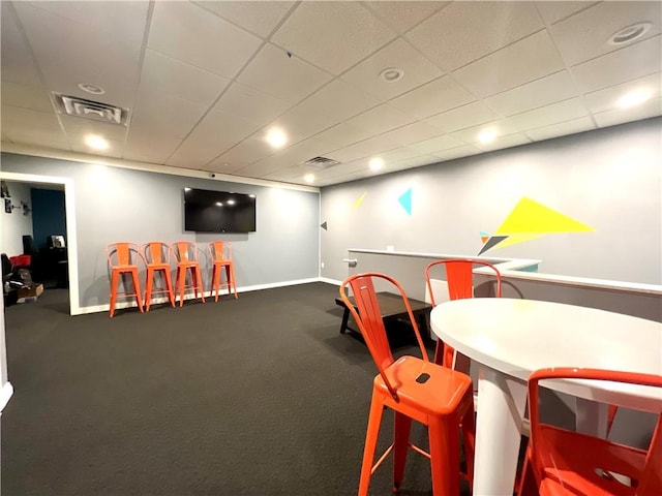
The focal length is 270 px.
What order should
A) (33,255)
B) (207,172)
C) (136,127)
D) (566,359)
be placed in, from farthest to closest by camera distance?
(33,255) > (207,172) > (136,127) > (566,359)

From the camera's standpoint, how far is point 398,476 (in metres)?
1.27

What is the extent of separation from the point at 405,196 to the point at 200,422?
446cm

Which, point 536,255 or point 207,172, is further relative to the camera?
point 207,172

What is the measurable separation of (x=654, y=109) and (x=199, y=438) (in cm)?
459

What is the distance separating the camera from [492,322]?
3.34ft

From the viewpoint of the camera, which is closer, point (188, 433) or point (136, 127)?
point (188, 433)

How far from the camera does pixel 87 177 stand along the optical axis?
4.03m

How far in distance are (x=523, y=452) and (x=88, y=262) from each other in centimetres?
554

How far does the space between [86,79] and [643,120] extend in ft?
16.5

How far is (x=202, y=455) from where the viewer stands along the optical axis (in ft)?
4.91

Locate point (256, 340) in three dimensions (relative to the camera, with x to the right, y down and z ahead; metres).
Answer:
(-0.88, 1.09, 3.12)

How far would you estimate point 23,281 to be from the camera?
4.85 meters

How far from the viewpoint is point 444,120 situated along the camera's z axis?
2758mm

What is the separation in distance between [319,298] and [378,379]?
4090 mm

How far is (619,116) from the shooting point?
8.52ft

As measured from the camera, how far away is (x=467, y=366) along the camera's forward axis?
1.56 m

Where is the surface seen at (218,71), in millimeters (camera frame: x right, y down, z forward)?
(-814, -1280, 1926)

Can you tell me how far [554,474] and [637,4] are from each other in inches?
84.9

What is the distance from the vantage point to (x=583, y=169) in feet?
9.94

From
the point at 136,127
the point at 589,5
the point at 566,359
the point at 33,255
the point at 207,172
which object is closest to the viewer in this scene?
the point at 566,359

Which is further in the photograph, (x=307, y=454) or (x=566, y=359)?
(x=307, y=454)

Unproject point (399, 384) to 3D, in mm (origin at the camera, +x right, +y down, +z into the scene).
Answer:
(280, 558, 1081)
